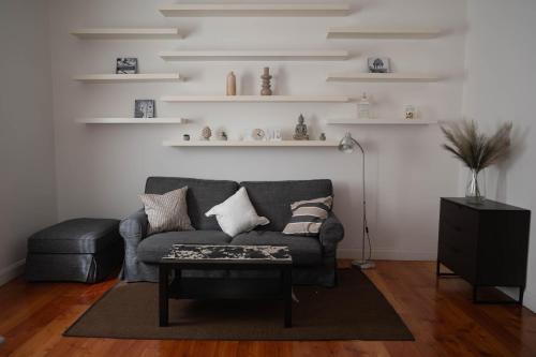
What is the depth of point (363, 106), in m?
3.99
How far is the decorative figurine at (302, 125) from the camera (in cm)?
397.9
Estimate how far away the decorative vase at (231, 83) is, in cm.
393.4
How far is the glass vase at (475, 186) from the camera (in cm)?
333.2
